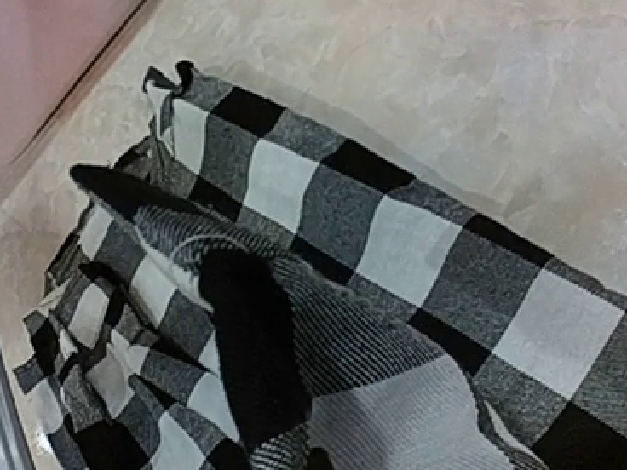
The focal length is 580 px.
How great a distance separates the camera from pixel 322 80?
317mm

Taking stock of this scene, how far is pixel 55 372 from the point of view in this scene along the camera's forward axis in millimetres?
355

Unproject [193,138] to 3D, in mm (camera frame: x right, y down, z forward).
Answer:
(-68, -54, 322)

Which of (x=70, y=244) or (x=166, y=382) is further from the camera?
(x=70, y=244)

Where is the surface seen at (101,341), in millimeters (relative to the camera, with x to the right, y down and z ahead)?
(-130, 68, 341)

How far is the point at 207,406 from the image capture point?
0.917 ft

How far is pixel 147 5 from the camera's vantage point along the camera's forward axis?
0.442 metres

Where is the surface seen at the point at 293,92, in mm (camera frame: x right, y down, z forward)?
(-11, -81, 327)

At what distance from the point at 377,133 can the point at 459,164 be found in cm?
4.9

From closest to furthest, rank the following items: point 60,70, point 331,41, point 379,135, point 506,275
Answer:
1. point 506,275
2. point 379,135
3. point 331,41
4. point 60,70

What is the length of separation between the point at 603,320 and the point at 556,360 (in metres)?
0.023

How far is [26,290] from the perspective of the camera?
42.2 centimetres

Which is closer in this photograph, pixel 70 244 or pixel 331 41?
pixel 331 41

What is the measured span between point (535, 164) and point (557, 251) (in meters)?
0.040

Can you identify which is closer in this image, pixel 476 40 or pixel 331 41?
pixel 476 40

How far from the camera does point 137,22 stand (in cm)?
44.2

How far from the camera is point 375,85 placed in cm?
29.7

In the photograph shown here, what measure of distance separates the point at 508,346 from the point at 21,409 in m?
0.353

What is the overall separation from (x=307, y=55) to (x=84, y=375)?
23.0 cm

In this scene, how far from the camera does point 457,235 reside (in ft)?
0.750

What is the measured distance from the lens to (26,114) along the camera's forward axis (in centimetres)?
44.8

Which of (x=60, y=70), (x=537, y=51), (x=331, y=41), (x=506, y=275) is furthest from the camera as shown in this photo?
(x=60, y=70)

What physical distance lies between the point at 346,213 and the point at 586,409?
5.21 inches
